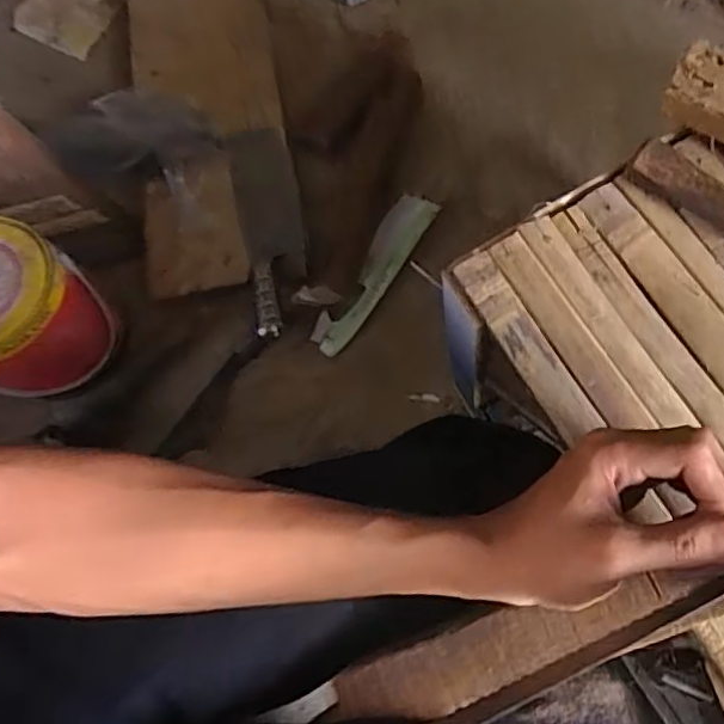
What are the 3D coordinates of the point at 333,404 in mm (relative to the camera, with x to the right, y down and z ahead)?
(-21, 48, 825)

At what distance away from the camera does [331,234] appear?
0.851 metres

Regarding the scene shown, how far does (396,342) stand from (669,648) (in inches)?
17.18

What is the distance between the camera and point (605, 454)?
0.282 m

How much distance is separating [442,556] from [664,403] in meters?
0.150

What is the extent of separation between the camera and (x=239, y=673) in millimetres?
398

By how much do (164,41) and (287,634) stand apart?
85.6 centimetres

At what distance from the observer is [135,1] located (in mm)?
1012

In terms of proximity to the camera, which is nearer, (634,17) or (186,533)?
(186,533)

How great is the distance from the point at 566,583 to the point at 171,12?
98.1 cm

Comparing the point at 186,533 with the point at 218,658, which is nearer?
the point at 186,533

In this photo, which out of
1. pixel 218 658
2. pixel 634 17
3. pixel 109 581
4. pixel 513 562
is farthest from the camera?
pixel 634 17

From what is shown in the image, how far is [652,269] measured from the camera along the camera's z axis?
0.372m

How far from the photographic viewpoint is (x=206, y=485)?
1.099 feet

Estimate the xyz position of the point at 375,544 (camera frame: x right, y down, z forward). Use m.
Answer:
(0.011, 0.081, 0.313)

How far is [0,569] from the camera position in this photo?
32.5cm

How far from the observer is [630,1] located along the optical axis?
0.884m

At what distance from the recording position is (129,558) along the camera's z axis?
32.3 centimetres

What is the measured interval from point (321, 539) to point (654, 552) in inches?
5.74

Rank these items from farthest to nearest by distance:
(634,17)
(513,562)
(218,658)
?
(634,17)
(218,658)
(513,562)

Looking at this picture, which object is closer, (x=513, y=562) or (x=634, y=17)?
(x=513, y=562)

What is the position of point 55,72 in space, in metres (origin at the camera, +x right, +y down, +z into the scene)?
(-0.414, -0.416, 1.037)

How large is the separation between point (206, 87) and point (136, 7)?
0.707 ft
